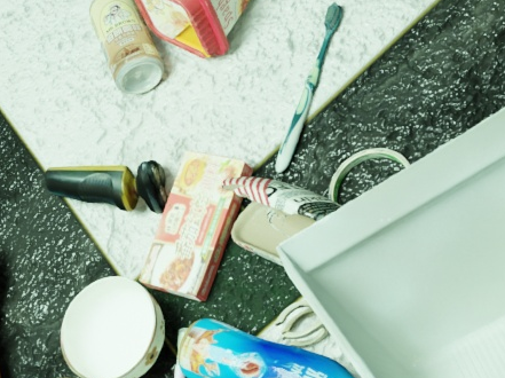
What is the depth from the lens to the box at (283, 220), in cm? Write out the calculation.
Opposite edges: (227, 179), (319, 219)
Real span across the line of sight ~ 9.7 cm
Span in the image = sqrt((319 - 227)**2 + (219 - 179)**2) = 100 px
Focal length ~ 1050 px
Distance = focal length * real span / span in the image = 1050 * 9.7 / 100 = 101.8 cm
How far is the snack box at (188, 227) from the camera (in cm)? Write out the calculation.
Opposite edges: (220, 156), (170, 293)
Real span across the line of sight ~ 15.4 cm
Span in the image = sqrt((220 - 170)**2 + (293 - 156)**2) = 146 px
Distance = focal length * real span / span in the image = 1050 * 15.4 / 146 = 110.8 cm
